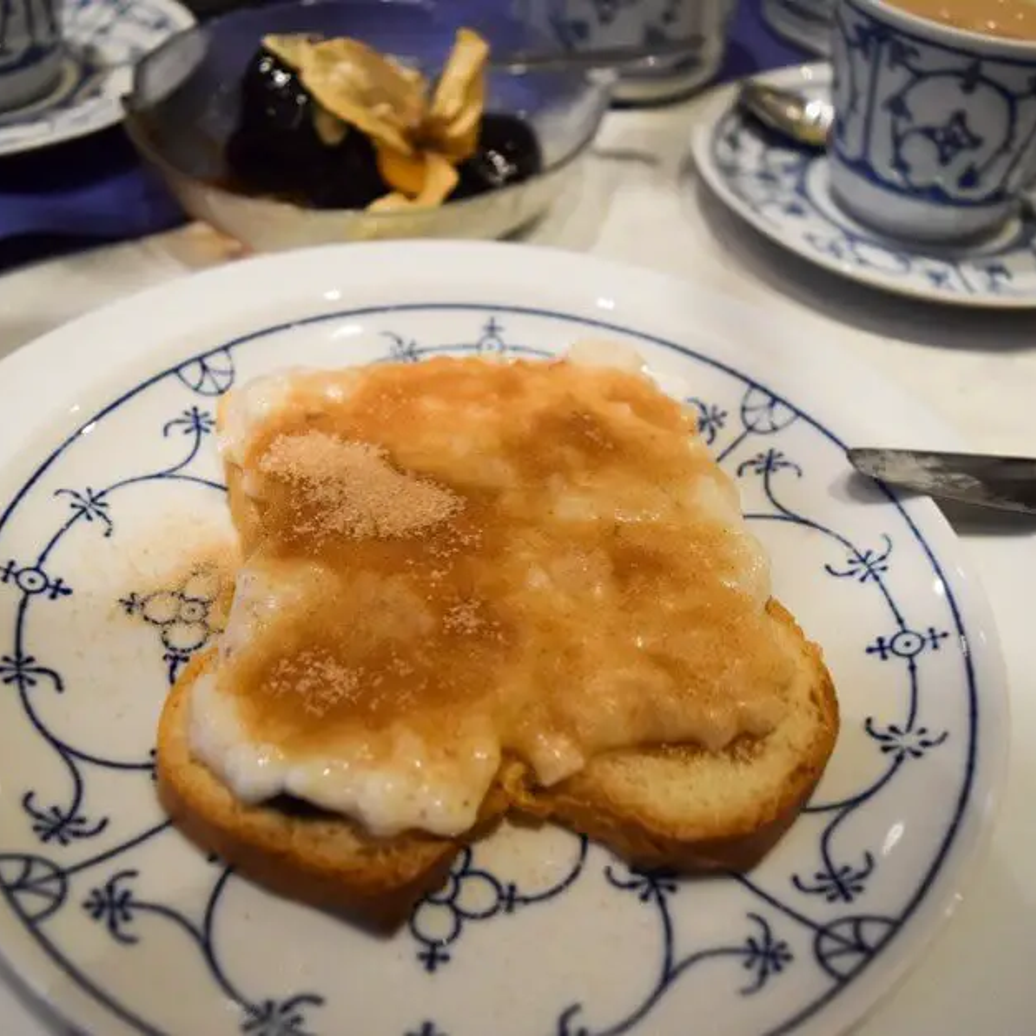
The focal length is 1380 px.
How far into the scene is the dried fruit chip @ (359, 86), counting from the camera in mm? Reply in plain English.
The estimated depth of the dried fruit chip @ (359, 86) from the camera is 404 mm.
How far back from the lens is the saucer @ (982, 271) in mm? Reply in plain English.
From the lens, the saucer @ (982, 271) is about 404 mm away.
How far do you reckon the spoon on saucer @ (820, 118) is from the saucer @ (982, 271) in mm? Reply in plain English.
In the real scene, the spoon on saucer @ (820, 118) and the saucer @ (982, 271) are separated by 89 mm, point to point.
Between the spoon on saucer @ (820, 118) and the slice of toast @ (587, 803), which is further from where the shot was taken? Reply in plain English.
Of the slice of toast @ (587, 803) and the spoon on saucer @ (820, 118), the one sitting further away is the spoon on saucer.
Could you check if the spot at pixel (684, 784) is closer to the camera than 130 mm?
no
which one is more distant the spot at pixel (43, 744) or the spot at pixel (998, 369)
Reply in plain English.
Of the spot at pixel (43, 744) and the spot at pixel (998, 369), the more distant from the viewpoint is the spot at pixel (998, 369).
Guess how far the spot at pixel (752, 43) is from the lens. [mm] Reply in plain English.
Measured from the camera, the spot at pixel (752, 43) is 542 mm away.
